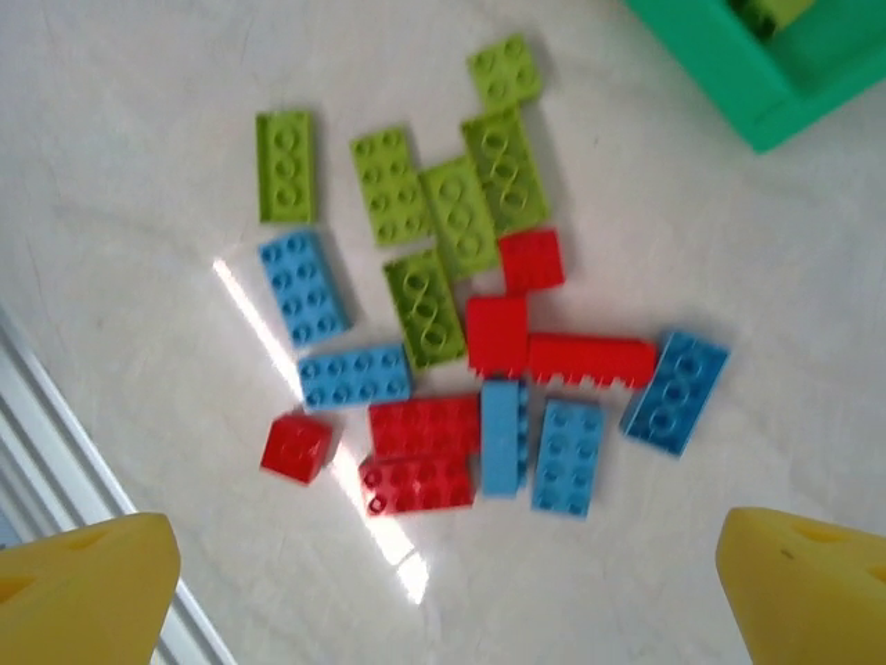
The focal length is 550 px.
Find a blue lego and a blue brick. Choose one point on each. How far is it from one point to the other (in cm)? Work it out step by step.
Blue lego: pixel (573, 423), depth ≈ 29.8 cm
Blue brick: pixel (662, 414), depth ≈ 29.0 cm
Gap in the image plane ≈ 4.6 cm
Depth gap = 29.8 − 29.0 = 0.8 cm
Total distance = √(gap in the image plane² + depth gap²) = √(4.6² + 0.8²) = 4.7 cm
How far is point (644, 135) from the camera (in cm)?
29.5
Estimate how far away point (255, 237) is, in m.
0.331
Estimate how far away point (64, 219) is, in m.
0.348
